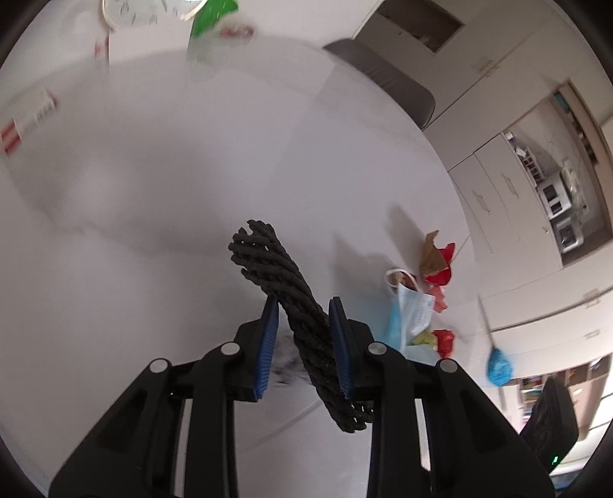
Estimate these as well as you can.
(1) How far from the camera would you say the point at (439, 221) is in cm?
Solution: 46.2
(2) Work out which of the point at (324, 161) and the point at (312, 221) is closer to the camera.
Solution: point at (312, 221)
(3) Is distance camera to the point at (410, 128) smaller than 110 centimetres? Yes or no?
Solution: yes
(4) Is the camera more than 65 centimetres away from the point at (483, 220)? Yes or no?
Solution: yes
(5) Say which is more distant from the camera: the point at (429, 241) or the point at (500, 313).
Solution: point at (500, 313)
(6) Checking: how far is the point at (324, 161) from the point at (483, 220) in cm?
Solution: 182.3
